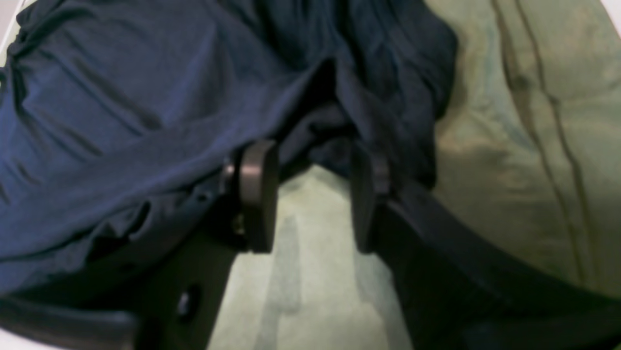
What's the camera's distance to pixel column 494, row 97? 0.119 m
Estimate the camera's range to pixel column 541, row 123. 0.114 m
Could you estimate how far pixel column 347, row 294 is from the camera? 0.127 m
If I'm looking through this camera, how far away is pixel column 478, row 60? 0.124 m
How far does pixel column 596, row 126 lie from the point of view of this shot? 0.106 m
